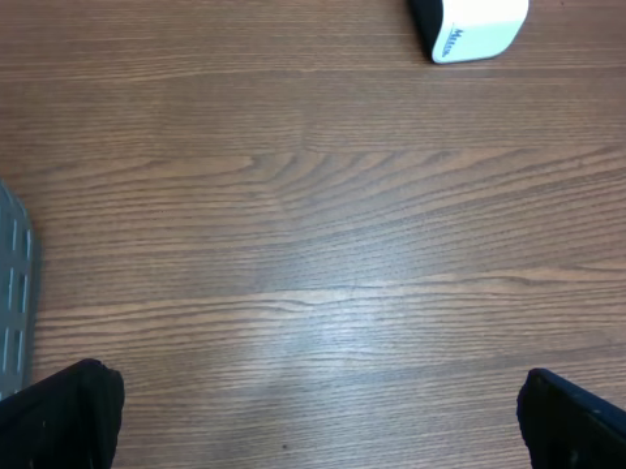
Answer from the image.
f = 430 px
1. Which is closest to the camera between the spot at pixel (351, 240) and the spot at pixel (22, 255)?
the spot at pixel (22, 255)
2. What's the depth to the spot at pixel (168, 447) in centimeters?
around 30.5 cm
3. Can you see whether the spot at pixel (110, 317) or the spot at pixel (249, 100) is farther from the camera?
the spot at pixel (249, 100)
